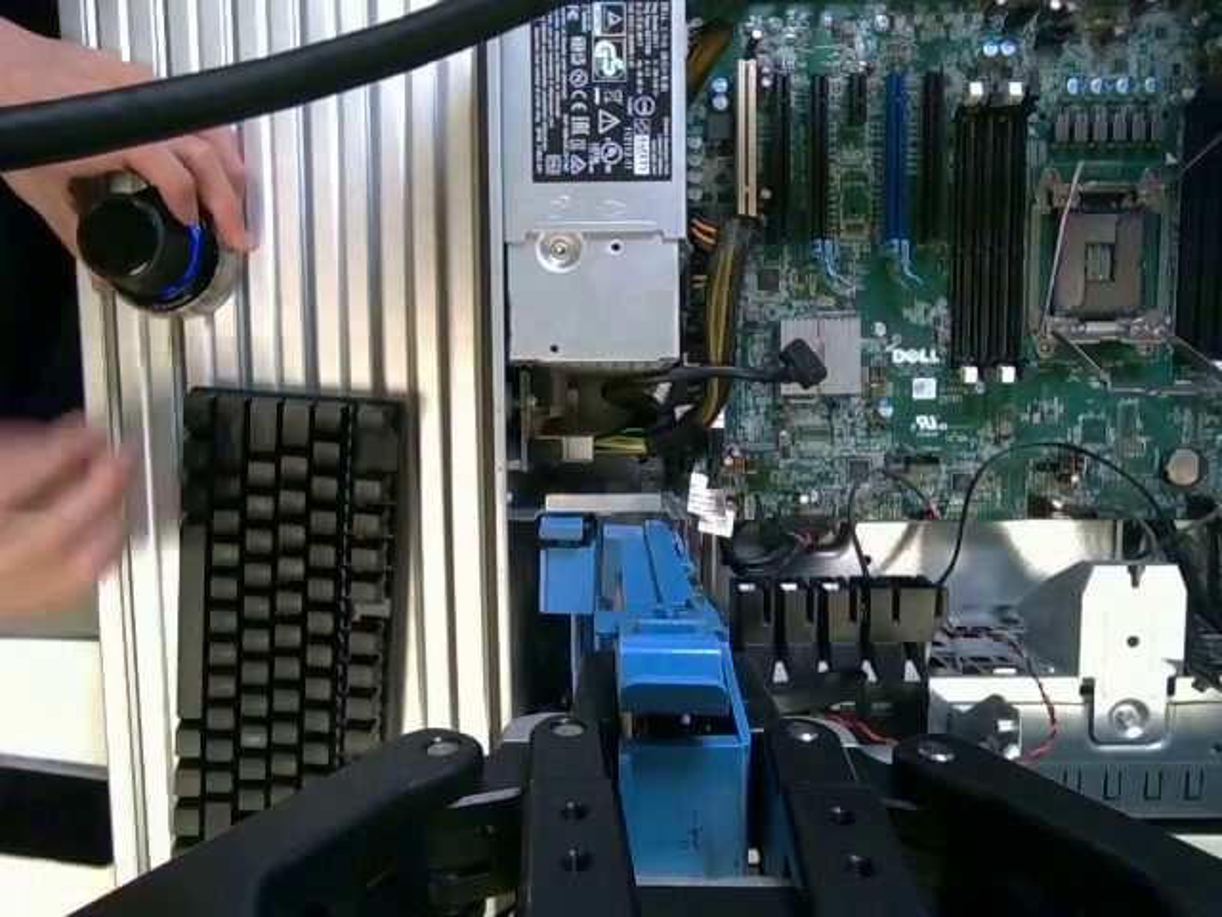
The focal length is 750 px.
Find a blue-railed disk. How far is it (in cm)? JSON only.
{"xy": [680, 753], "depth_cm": 11.2}
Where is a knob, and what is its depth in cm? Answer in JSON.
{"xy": [130, 247], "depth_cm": 39.1}
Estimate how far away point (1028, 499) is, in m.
0.427
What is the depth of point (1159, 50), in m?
0.407
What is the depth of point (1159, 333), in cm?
40.6
